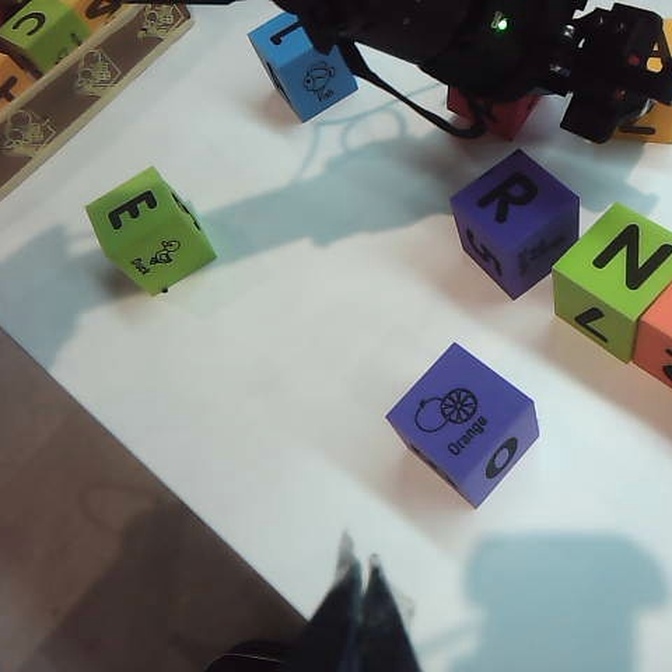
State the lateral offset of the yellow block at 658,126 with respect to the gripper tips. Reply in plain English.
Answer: Roughly 0.148 metres right for the yellow block at 658,126.
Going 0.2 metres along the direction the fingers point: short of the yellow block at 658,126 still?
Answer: Yes
